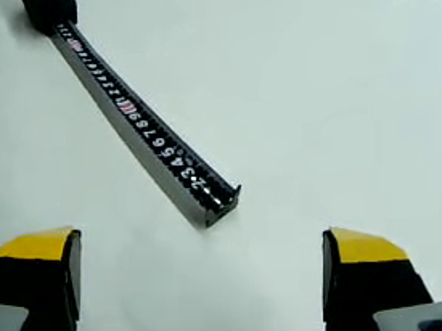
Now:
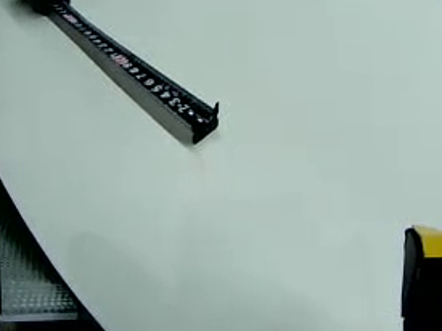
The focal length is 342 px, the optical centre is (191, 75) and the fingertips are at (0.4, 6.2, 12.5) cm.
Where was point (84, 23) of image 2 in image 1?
[89, 52]
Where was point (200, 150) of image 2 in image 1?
[212, 235]
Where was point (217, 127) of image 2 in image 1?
[234, 209]
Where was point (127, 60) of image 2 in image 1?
[135, 108]
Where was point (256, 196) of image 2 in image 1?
[272, 297]
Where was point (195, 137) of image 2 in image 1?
[208, 220]
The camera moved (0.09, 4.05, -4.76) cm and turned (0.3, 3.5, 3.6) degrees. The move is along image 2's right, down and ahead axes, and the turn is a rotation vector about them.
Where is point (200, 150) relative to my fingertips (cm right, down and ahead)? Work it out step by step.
In image 1: (212, 235)
Lens distortion: too large to triangulate
Depth by eye ≈ 23.0 cm
Right of the camera = (x - centre x) × depth / focal length = (200 - 191) × 23.0 / 342 = 0.6 cm
Down from the camera = (y - centre y) × depth / focal length = (150 - 75) × 23.0 / 342 = 5.0 cm
Offset = (right, down, depth) - fingertips = (0.6, 5.0, 23.0) - (0.4, 6.2, 12.5) = (0.2, -1.2, 10.5) cm
Would closing now pinch that exact spot? no
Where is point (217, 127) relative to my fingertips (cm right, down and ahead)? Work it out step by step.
In image 1: (234, 209)
Lens distortion: small
Corrected for the turn = (234, 209) rotated by (-0.3, -3.5, -3.6) degrees = (221, 208)
Disparity in y = 208 - 127 = 81 px
Pixels from centre = 208 - 75 = 133 px
Depth = (focal length × move down - pixels from centre × move ahead) / disparity = (342 × 4.05 - 133 × (-4.76)) / 81 = (1385.1 - (-633.08)) / 81 = 2018.18 / 81 = 24.9 cm
Right of the camera = (x - centre x) × depth / focal length = (217 - 191) × 24.9 / 342 = 1.9 cm
Down from the camera = (y - centre y) × depth / focal length = (127 - 75) × 24.9 / 342 = 3.8 cm
Offset = (right, down, depth) - fingertips = (1.9, 3.8, 24.9) - (0.4, 6.2, 12.5) = (1.5, -2.4, 12.4) cm
Would closing now pinch that exact spot? no
